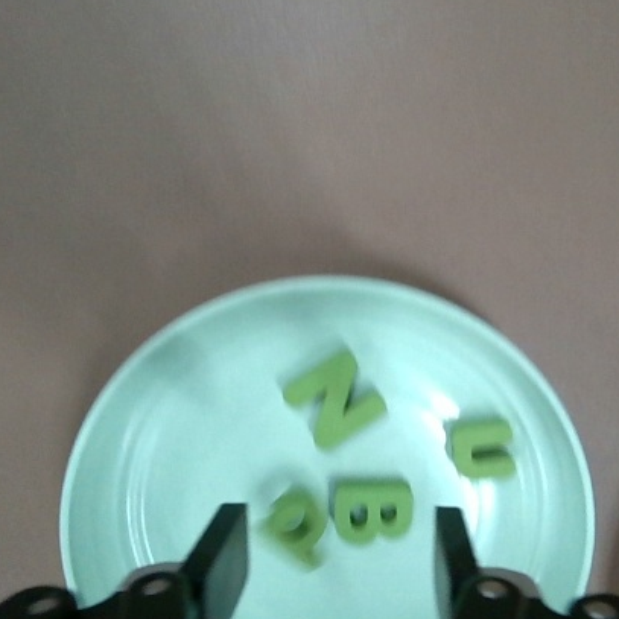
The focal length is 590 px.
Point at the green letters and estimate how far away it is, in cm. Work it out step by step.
Pixel: (344, 400)
Endpoints: (312, 367), (356, 432)
Span in the image = sqrt((356 - 312)**2 + (432 - 367)**2) = 78 px
True span ~ 3.0 cm
Distance = focal length * true span / span in the image = 590 * 3.0 / 78 = 22.7 cm
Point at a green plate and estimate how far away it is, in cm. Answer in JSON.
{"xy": [161, 417], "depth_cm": 21.7}
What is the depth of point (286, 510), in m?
0.23
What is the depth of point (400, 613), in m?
0.24
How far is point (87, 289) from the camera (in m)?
0.23
